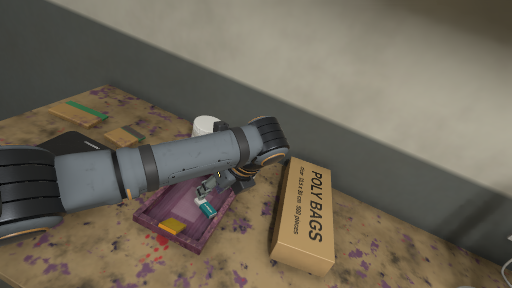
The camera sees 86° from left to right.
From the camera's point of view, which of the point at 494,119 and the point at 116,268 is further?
the point at 494,119

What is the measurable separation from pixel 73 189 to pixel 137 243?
28.4 cm

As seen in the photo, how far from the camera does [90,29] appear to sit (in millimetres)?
905

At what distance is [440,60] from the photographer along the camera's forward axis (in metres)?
0.61

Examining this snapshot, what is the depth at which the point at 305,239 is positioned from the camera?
0.58 m

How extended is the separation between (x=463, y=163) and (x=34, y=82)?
151.9cm

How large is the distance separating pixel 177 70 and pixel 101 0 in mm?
309

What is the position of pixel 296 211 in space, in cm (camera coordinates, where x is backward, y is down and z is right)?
(-64.5, 15.8, 9.5)

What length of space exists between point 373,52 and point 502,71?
261mm

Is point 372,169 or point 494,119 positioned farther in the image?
point 372,169

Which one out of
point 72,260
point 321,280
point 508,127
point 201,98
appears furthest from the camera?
point 201,98

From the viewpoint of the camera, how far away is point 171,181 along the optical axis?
372mm

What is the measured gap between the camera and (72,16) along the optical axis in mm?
906

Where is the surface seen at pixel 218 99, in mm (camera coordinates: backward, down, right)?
(-856, -138, -117)

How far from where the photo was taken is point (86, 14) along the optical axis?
0.88 meters

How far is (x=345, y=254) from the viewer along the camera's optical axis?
0.66m

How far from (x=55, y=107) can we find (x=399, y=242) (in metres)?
1.02

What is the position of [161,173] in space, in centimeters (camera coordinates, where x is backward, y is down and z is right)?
(-34.9, 3.7, -12.0)

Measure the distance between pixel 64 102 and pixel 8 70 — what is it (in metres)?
0.58

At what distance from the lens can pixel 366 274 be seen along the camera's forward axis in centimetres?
63.0

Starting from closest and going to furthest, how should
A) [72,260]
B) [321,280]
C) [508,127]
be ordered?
[72,260]
[321,280]
[508,127]

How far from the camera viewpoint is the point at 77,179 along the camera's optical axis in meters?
0.30
